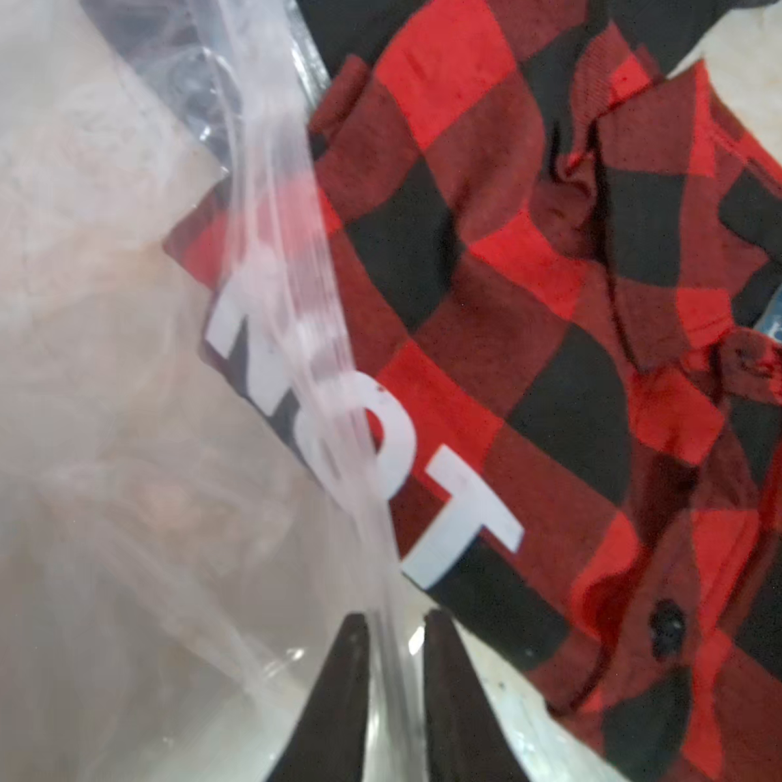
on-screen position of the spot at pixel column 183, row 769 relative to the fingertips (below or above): below
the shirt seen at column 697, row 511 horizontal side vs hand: right
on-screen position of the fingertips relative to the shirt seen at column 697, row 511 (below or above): below
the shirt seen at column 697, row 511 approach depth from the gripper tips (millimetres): 56
